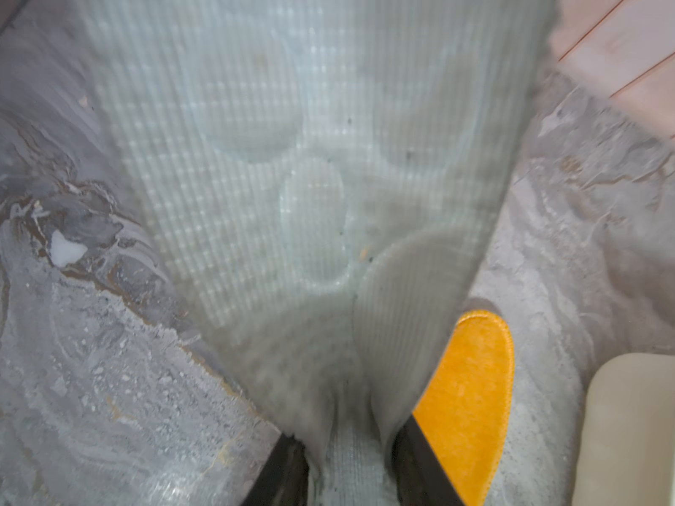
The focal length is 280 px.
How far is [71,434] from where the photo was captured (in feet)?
0.564

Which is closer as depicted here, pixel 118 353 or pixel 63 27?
pixel 118 353

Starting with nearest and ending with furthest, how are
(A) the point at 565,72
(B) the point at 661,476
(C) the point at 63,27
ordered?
1. (B) the point at 661,476
2. (C) the point at 63,27
3. (A) the point at 565,72

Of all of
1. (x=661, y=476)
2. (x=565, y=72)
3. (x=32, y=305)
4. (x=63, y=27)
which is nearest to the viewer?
(x=661, y=476)

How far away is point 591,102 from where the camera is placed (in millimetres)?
238

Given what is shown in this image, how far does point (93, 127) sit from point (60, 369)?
0.464 ft

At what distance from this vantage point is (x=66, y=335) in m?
0.178

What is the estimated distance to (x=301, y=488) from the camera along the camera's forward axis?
6.8cm

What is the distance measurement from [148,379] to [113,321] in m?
0.039

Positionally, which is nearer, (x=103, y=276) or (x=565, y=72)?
(x=103, y=276)

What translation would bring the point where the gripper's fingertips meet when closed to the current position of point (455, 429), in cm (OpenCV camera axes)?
(7.5, 6.0, 9.2)

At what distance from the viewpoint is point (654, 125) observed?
0.259 metres

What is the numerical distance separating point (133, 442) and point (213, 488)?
0.178 feet

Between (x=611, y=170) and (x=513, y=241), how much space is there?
0.116m

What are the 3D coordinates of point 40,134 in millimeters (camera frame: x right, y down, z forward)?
(-185, -70, 191)

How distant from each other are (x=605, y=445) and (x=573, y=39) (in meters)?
0.305

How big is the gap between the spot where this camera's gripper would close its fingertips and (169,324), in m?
0.143

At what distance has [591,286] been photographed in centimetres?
21.6

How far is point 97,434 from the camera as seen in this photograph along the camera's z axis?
0.173 metres

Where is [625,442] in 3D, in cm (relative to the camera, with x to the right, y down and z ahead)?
(17.7, 10.9, 16.1)

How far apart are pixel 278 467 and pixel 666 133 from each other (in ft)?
1.301

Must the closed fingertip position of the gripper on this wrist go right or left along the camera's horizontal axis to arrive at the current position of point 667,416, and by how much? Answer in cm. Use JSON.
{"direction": "right", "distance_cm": 17.4}

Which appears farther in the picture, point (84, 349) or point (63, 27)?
point (63, 27)

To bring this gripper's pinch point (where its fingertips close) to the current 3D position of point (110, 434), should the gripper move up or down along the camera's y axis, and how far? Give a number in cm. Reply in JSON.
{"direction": "down", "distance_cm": 4.8}

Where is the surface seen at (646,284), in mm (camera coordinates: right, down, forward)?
(260, 25, 221)

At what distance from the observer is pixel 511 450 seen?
0.195m

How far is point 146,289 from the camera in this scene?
0.185 metres
